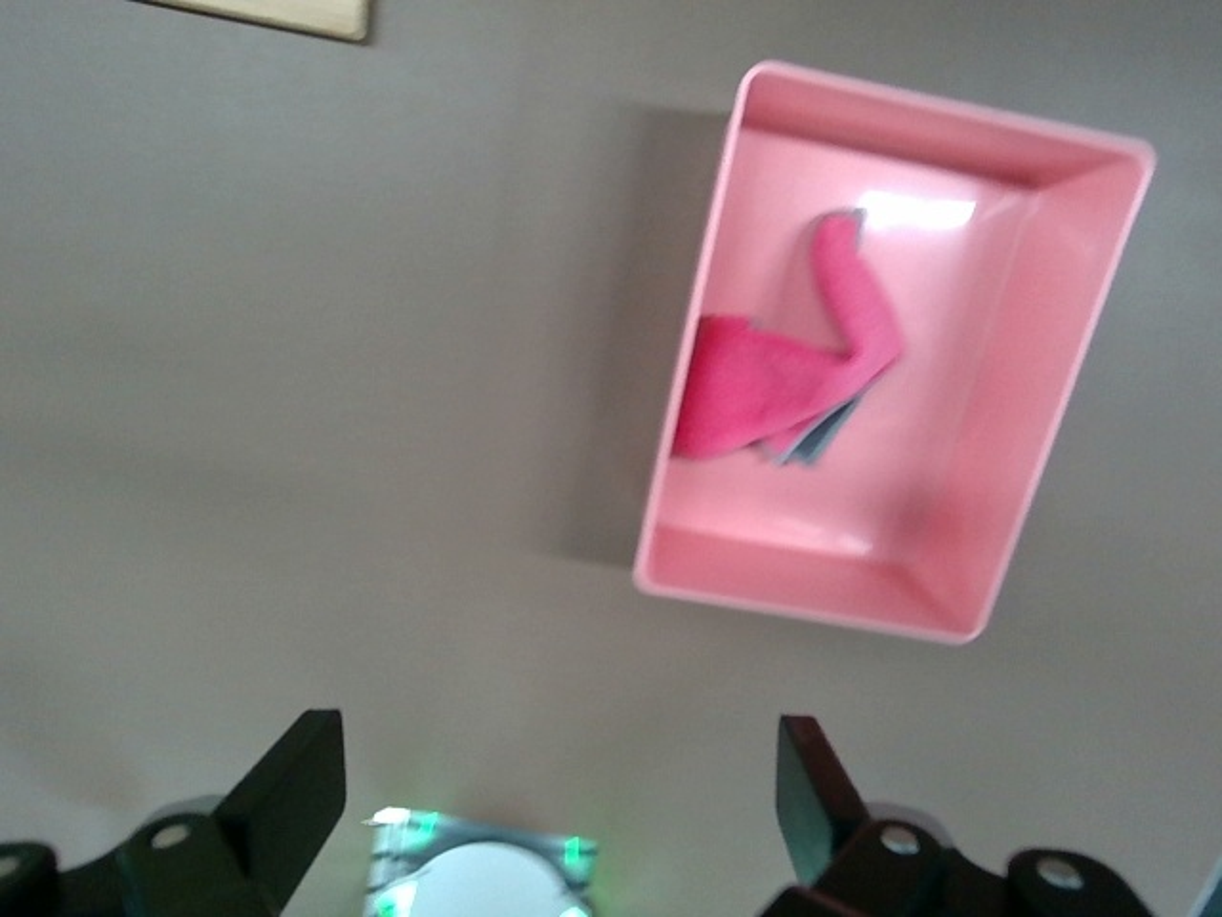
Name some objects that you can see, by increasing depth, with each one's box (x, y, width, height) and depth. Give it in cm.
pink plastic bin: [634, 63, 521, 581], 52.3 cm
pink cloth: [672, 210, 231, 248], 53.0 cm

